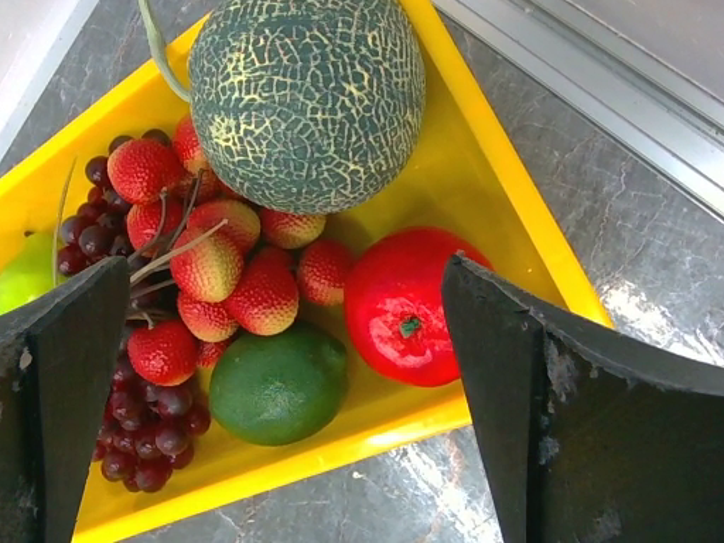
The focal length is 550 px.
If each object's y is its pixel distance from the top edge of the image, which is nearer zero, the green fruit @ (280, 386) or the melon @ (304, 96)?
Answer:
The melon
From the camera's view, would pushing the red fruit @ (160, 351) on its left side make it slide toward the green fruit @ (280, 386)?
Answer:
Yes
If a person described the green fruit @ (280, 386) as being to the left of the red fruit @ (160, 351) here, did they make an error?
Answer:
Yes
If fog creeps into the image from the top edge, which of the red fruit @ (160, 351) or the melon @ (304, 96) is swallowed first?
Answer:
The melon
